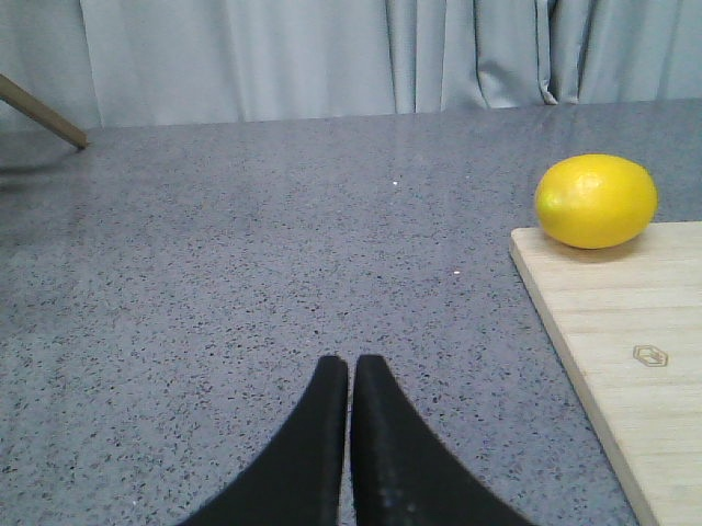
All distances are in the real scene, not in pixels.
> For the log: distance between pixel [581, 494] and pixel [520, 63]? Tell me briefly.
Around 54.2 cm, point to point.
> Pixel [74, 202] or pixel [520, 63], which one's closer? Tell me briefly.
Pixel [74, 202], I think.
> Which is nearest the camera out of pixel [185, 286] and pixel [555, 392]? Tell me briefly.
Pixel [555, 392], I think.
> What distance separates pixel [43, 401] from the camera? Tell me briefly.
It's 31.1 cm away.
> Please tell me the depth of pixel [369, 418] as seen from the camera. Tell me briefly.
Pixel [369, 418] sits about 8.7 cm away.
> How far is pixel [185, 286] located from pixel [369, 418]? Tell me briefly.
The distance is about 33.7 cm.
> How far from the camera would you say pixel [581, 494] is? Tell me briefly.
Depth: 24.7 cm.
